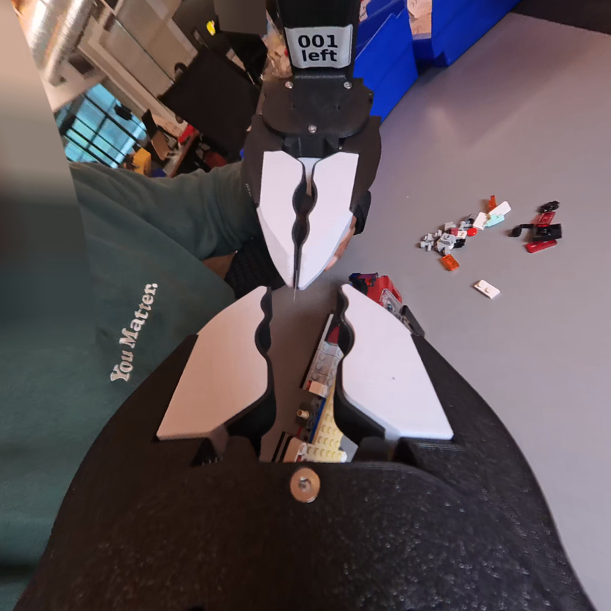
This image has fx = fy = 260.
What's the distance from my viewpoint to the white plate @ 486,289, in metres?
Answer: About 0.207 m from the camera.
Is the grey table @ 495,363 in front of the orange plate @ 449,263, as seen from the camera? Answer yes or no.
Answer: Yes
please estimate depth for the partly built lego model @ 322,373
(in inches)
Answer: Approximately 7.8 in.
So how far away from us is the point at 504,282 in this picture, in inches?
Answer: I'd estimate 8.1 in.
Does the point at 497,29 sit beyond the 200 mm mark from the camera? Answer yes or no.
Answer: Yes
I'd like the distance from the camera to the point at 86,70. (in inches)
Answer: Around 187.6 in.
